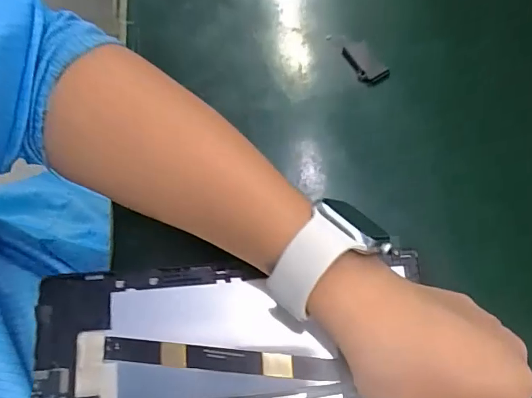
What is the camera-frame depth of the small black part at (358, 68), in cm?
35.7
